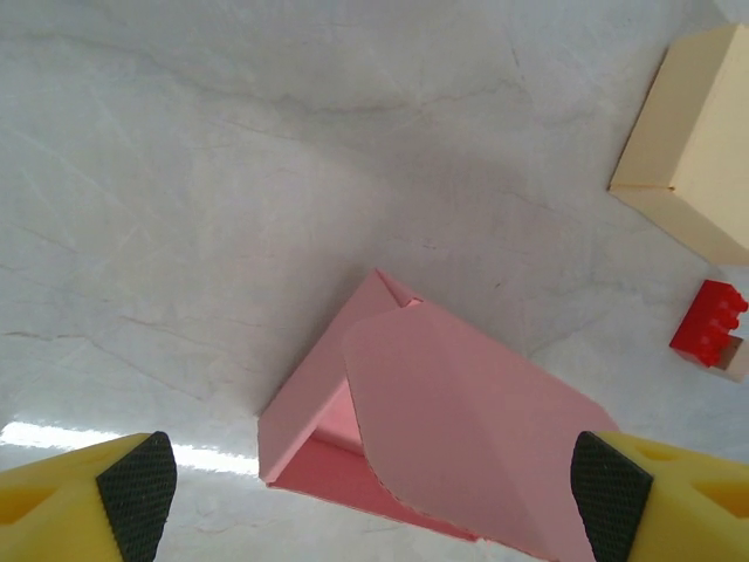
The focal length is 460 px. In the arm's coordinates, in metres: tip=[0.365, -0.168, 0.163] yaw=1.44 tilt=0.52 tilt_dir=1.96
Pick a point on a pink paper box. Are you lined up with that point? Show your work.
Pink paper box: pixel (451, 441)
Going straight down, the gripper lands at: (234, 302)
Error right in the picture ≈ 0.036 m
Error up in the picture ≈ -0.018 m
Picture right, in the arm's axes = (cos(yaw), sin(yaw)) = (cos(1.44), sin(1.44)) = (0.130, 0.991)
Picture up, in the arm's axes = (-sin(yaw), cos(yaw)) = (-0.991, 0.130)
Move = error right × picture right + error up × picture up = 0.036 × (0.130, 0.991) + (-0.018) × (-0.991, 0.130) = (0.023, 0.033) m
New position = tip + move = (0.365, -0.168) + (0.023, 0.033) = (0.388, -0.135) m
Distance to move = √(0.023² + 0.033²) = 0.040 m
Lined up (within 0.02 m)? 0.040 ≥ 0.02, so no
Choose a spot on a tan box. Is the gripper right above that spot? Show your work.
Tan box: pixel (682, 172)
Going straight down, the gripper lands at: (234, 302)
Error right in the picture ≈ 0.252 m
Error up in the picture ≈ 0.061 m
Picture right, in the arm's axes = (cos(yaw), sin(yaw)) = (cos(1.44), sin(1.44)) = (0.130, 0.991)
Picture up, in the arm's axes = (-sin(yaw), cos(yaw)) = (-0.991, 0.130)
Move = error right × picture right + error up × picture up = 0.252 × (0.130, 0.991) + 0.061 × (-0.991, 0.130) = (-0.028, 0.258) m
New position = tip + move = (0.365, -0.168) + (-0.028, 0.258) = (0.337, 0.090) m
Distance to move = √((-0.028)² + 0.258²) = 0.260 m
Lined up (within 0.02 m)? 0.260 ≥ 0.02, so no
